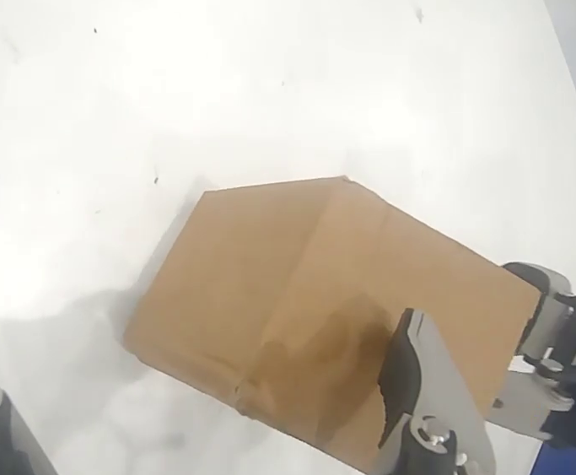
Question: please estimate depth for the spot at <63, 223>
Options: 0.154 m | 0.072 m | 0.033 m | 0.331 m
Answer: 0.154 m

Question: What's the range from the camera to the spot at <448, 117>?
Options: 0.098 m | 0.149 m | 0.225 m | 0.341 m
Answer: 0.341 m

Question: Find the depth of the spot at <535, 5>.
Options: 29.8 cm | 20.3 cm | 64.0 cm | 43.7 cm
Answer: 43.7 cm

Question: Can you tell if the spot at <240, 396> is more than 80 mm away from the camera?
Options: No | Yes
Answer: Yes

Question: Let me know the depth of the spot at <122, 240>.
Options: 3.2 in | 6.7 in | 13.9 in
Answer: 6.7 in

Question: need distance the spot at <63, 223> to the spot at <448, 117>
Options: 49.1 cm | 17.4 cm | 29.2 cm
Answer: 29.2 cm

